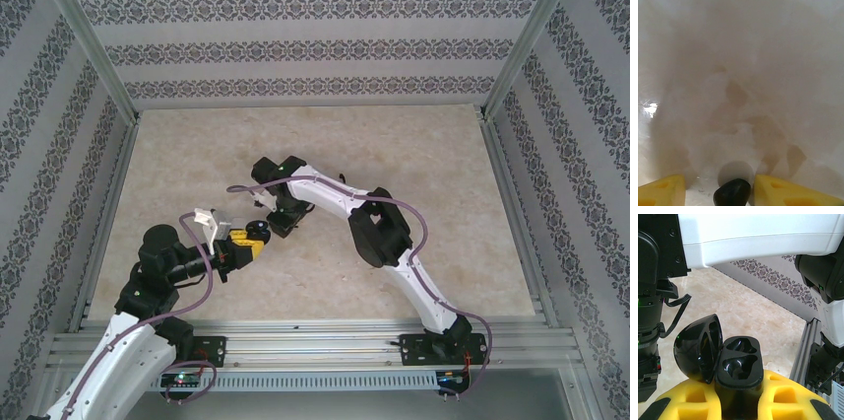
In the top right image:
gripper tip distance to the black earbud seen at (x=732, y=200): 9 millimetres.
